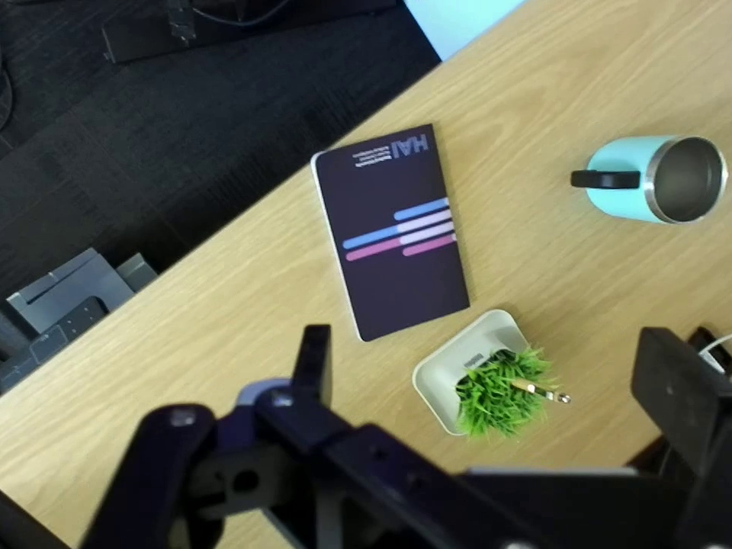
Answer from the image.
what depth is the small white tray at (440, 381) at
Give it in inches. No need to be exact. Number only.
26

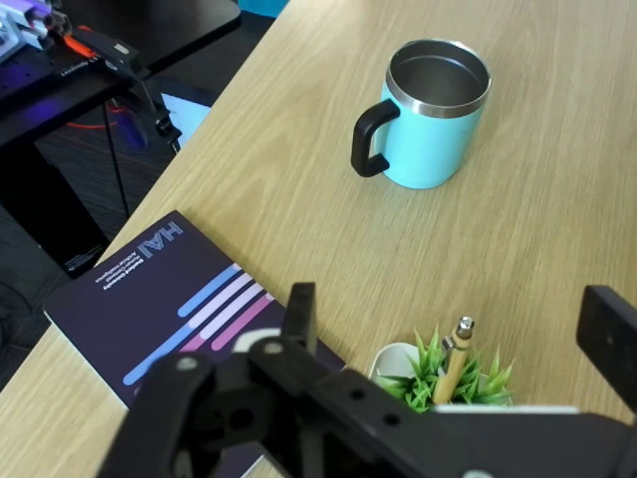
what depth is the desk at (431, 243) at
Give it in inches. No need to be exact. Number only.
18

